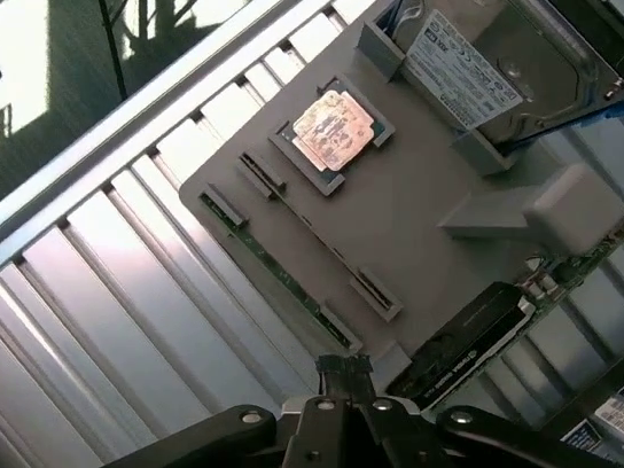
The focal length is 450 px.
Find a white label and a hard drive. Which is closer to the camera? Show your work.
White label: pixel (442, 59), depth ≈ 24.7 cm
Hard drive: pixel (506, 67), depth ≈ 20.9 cm
Depths: 20.9 < 24.7
Closer: hard drive
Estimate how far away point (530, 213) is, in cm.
18.3
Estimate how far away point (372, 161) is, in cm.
31.2
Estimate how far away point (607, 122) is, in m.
0.324
